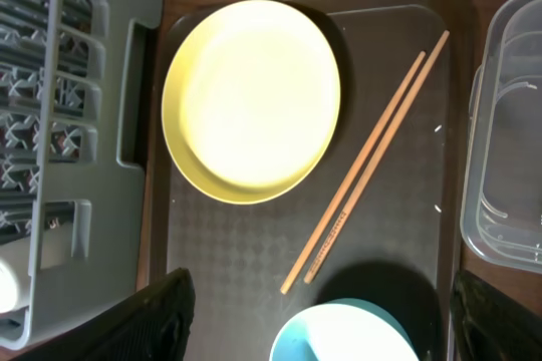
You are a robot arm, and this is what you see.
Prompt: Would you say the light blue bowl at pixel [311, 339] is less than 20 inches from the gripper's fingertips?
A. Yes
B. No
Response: A

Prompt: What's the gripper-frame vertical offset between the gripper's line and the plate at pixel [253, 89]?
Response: Up by 0.8 inches

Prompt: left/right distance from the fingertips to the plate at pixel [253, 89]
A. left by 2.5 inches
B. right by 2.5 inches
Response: A

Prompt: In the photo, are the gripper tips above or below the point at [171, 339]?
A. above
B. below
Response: A

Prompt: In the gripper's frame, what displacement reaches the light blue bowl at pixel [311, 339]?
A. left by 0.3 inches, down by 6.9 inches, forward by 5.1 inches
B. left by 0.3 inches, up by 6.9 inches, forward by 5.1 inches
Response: A

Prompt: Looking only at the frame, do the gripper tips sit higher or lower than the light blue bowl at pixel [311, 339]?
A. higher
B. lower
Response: A

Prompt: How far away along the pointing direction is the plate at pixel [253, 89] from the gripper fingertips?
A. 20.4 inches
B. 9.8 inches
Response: B

